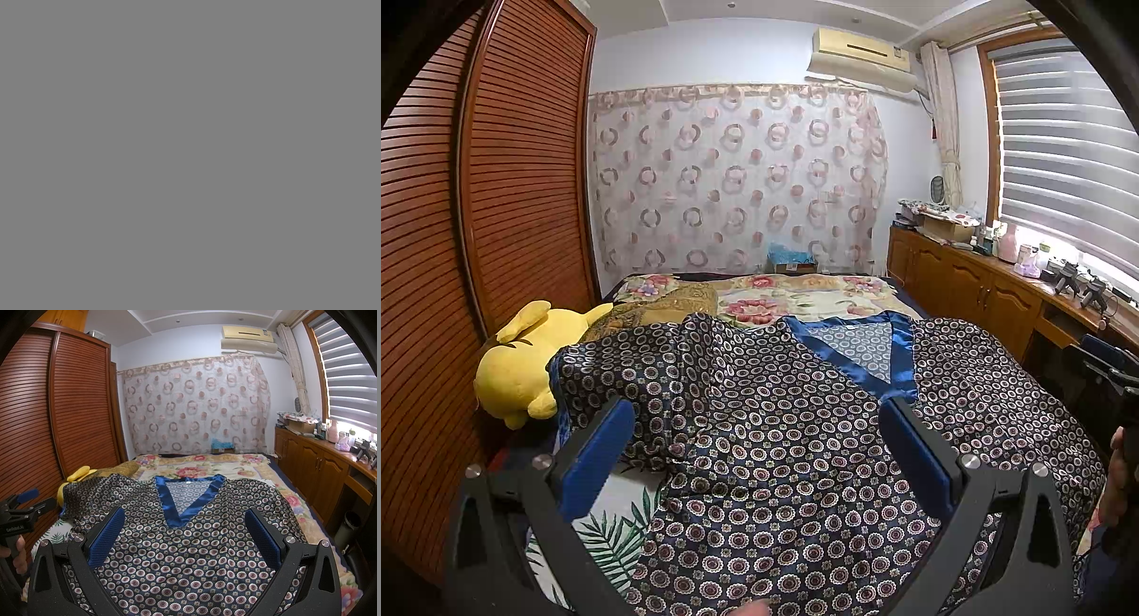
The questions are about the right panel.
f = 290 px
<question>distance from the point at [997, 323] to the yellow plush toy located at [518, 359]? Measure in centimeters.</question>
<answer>~184.5 centimeters</answer>
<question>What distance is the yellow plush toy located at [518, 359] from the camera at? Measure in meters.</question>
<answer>~0.456 meters</answer>
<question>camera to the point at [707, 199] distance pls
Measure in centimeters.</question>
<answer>~192.8 centimeters</answer>
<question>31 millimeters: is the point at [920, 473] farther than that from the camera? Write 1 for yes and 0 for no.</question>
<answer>1</answer>
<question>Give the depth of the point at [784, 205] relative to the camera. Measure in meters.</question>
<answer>~2.006 meters</answer>
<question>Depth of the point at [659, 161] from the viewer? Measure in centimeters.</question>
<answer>~176.5 centimeters</answer>
